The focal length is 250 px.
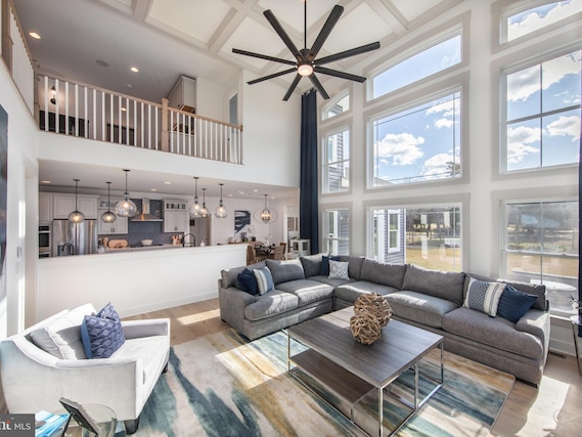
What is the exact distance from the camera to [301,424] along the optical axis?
2.06 m

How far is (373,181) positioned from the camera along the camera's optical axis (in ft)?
17.7

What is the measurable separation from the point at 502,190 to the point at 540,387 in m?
2.42

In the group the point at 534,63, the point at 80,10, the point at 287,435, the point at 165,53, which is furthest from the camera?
the point at 165,53

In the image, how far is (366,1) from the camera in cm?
394

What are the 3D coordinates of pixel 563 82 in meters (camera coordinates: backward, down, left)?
(-3.27, -1.76, -3.52)

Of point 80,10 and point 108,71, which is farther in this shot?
point 108,71

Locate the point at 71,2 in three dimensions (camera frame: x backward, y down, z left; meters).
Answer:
(-4.06, -3.46, 3.52)

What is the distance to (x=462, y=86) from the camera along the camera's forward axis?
404 cm

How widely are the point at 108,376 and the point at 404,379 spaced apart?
8.72 feet

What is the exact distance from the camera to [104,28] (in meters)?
4.62

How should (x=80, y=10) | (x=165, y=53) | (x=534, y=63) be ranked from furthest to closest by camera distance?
(x=165, y=53) > (x=80, y=10) > (x=534, y=63)

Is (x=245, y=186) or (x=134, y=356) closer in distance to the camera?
(x=134, y=356)

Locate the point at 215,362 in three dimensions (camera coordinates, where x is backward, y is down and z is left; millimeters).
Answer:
(-2921, 1660, 873)

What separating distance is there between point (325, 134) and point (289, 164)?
3.81 ft

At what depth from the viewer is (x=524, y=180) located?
3.43m

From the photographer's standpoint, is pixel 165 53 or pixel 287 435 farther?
pixel 165 53

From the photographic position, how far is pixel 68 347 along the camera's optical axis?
200 cm

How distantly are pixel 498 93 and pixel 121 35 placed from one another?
6.58 metres

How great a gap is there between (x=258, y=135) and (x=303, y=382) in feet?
16.4

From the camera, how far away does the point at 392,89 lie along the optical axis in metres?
5.03

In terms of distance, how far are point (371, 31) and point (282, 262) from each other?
4558mm

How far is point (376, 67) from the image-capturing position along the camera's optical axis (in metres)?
5.19
